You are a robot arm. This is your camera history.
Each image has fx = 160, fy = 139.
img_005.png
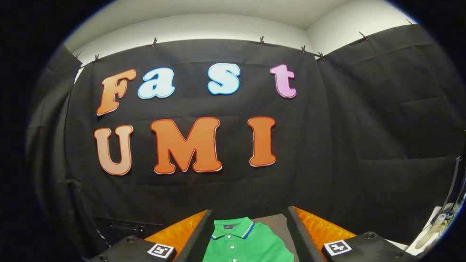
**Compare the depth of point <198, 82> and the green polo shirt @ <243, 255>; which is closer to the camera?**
The green polo shirt @ <243, 255>

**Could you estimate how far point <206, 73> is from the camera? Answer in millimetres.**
Around 973 millimetres

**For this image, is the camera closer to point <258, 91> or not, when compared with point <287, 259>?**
Nope

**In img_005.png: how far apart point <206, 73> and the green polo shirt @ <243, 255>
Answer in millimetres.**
Around 1079 millimetres

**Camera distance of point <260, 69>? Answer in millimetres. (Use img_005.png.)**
Around 1055 millimetres

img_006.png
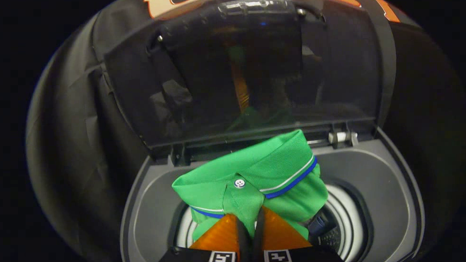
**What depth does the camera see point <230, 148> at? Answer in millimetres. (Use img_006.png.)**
Around 193 millimetres

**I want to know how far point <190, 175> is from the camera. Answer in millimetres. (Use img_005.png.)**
Around 796 millimetres

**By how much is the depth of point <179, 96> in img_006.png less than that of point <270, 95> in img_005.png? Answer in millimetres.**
828 millimetres

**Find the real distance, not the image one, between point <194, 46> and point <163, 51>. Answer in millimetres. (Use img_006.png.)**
Around 40 millimetres

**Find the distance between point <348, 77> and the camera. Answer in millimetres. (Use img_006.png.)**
Around 132 millimetres

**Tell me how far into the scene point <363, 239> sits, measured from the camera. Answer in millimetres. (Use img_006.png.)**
Around 88 millimetres

